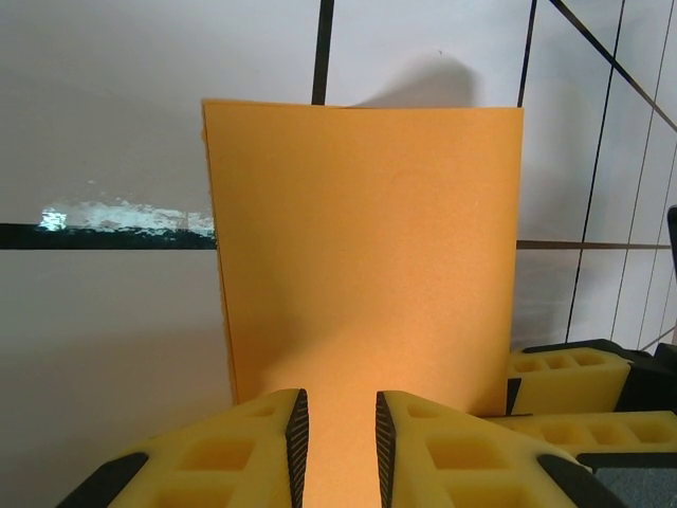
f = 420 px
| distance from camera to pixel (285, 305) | 3.9 inches |
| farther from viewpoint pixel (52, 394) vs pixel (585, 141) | Pixel (585, 141) |
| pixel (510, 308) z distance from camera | 5.6 inches |
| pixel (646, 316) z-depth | 15.2 inches |
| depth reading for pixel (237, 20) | 3.2 inches |
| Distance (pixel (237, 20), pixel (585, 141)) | 7.9 inches |
